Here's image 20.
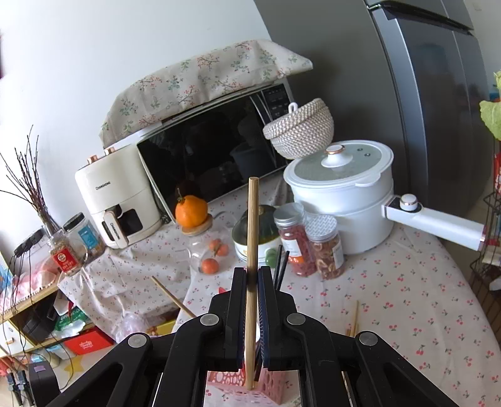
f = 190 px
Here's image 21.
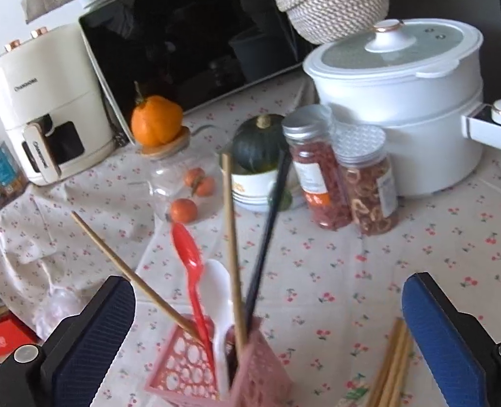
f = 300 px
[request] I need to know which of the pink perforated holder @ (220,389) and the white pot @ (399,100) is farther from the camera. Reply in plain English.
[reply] The more distant is the white pot.
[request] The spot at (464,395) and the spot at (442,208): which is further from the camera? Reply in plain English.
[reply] The spot at (442,208), by depth.
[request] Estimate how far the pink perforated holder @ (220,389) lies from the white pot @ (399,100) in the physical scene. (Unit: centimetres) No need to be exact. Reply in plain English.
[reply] About 33 centimeters.
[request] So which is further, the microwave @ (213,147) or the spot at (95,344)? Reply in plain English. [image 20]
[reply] The spot at (95,344), I'd say.
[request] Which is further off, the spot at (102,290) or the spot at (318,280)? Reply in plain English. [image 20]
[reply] I think the spot at (102,290).
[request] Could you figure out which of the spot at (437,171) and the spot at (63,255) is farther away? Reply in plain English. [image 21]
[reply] The spot at (63,255) is deeper.
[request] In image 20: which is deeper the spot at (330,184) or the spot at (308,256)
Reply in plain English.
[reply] the spot at (308,256)
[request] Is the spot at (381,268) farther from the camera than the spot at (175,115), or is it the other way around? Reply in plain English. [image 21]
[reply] Looks like the spot at (175,115).
